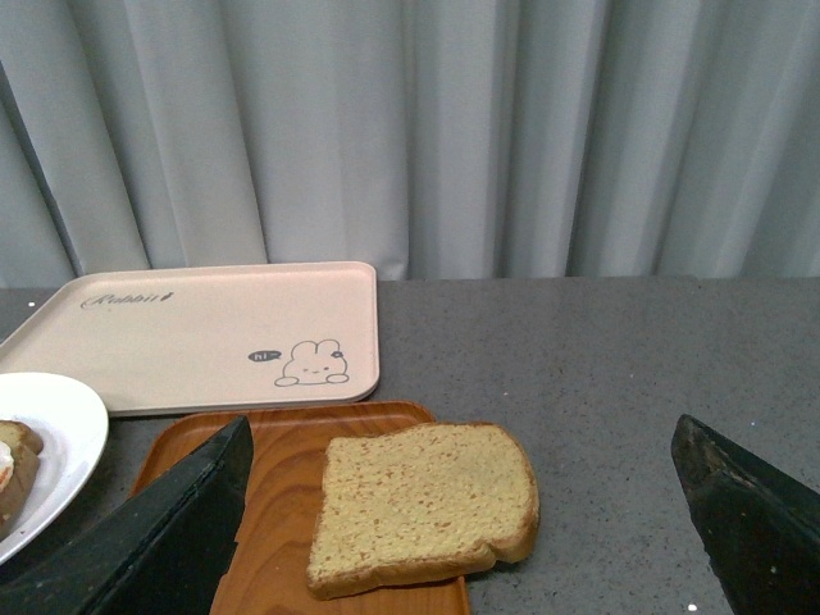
Robot, how far up or down in your own frame do you need to shift to line up with the orange tray at pixel <265, 582> (centimetres)? Round it. Return JSON. Positive means down.
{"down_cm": 23}
Is the orange tray at pixel <265, 582> to the gripper's left or to its right? Return JSON.
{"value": "left"}
Does the TCP fall short of the orange tray at pixel <265, 582> after 23 centimetres along its heading? Return JSON.
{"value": false}
side-to-side offset of the plate at pixel <55, 404> from fingertips
In centimetres, please. Round it. Return JSON. Use signs: + is right.
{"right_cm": -30}
How much reach is still needed along the approach axis to get level with the plate at pixel <55, 404> (centimetres)? Round it. Return JSON.
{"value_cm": 25}
